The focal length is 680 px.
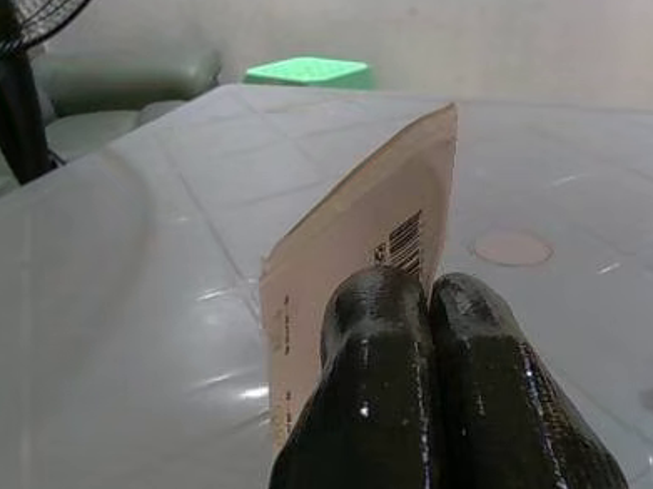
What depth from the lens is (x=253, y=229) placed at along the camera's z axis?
465 millimetres

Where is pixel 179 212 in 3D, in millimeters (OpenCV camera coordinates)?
(-106, -23, 499)

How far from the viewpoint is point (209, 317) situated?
362 millimetres

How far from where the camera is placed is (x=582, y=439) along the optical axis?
0.212 ft

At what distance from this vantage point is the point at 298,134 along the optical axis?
0.67 meters

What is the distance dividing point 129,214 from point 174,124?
0.23 metres

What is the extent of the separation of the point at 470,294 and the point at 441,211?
3.3 centimetres

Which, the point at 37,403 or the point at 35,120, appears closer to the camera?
the point at 37,403

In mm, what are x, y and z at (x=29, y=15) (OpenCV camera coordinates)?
(-317, -244, 745)

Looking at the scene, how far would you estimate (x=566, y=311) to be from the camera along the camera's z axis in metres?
0.35

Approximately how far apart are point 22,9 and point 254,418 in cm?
64.7

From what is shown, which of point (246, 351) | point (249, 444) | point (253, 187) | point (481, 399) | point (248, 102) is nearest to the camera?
point (481, 399)

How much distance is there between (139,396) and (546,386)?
0.854 ft

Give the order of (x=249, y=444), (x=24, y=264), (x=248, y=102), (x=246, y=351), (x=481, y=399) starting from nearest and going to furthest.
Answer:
(x=481, y=399) < (x=249, y=444) < (x=246, y=351) < (x=24, y=264) < (x=248, y=102)

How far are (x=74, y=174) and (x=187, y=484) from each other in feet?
1.30

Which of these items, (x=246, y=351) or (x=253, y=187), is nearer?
(x=246, y=351)

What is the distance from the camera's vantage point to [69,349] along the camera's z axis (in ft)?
1.12

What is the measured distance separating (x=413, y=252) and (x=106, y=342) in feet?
0.84

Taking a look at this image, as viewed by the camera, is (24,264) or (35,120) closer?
(24,264)

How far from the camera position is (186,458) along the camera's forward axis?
10.41 inches

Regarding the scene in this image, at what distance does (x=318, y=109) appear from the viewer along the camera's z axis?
754 millimetres

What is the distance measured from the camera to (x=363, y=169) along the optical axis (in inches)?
5.07

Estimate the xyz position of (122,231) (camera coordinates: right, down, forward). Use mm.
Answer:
(-138, -9, 472)
